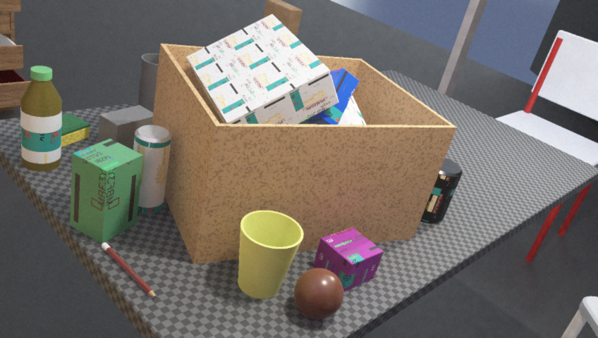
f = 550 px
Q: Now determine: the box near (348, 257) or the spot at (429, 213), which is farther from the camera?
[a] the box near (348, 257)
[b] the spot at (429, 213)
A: b
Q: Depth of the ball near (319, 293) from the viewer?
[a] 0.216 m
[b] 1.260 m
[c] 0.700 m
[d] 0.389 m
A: c
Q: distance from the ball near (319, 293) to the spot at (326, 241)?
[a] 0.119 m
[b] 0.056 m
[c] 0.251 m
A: a
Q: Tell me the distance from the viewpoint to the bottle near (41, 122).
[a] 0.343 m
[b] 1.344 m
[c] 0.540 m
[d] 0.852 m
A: d
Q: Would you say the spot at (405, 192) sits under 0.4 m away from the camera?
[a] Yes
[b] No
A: b
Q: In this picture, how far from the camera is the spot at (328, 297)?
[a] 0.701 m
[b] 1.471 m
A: a
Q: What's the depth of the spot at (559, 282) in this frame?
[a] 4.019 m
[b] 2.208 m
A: b
